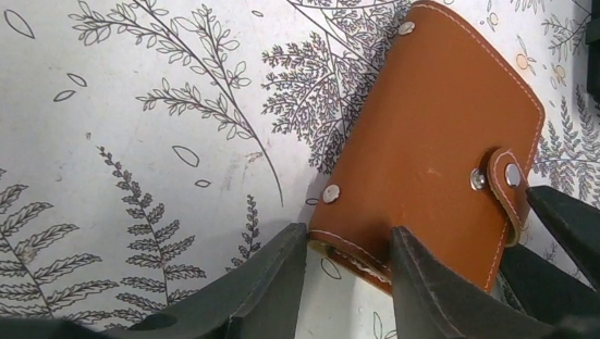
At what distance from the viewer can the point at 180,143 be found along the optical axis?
13.9 cm

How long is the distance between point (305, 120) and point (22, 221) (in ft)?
0.278

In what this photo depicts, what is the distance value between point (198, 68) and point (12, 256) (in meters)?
0.069

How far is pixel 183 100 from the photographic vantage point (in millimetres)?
142

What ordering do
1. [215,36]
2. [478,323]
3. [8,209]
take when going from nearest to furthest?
[478,323]
[8,209]
[215,36]

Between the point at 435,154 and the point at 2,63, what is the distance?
0.128 m

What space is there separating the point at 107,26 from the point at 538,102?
0.542 ft

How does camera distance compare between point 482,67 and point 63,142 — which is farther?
point 482,67

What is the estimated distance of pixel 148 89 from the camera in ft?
0.451

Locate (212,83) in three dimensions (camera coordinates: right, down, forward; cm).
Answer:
(-2.6, -2.6, 14.7)

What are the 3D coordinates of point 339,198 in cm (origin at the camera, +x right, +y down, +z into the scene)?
(1.3, 0.9, 14.9)

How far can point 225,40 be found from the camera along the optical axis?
0.150 m

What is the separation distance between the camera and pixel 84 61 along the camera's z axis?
131mm

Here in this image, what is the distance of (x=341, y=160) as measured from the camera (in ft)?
0.513

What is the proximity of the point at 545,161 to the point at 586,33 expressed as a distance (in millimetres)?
88

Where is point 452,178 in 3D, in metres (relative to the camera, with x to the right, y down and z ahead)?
(0.055, 0.003, 0.165)

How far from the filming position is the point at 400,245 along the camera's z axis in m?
0.124

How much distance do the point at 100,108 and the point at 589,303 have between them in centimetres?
19.4

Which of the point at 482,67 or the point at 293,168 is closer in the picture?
the point at 293,168

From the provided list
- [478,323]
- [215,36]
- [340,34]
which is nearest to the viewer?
[478,323]

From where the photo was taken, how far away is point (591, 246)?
0.148m

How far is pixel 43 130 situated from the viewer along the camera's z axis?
0.408 feet

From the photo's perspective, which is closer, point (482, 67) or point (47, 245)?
point (47, 245)
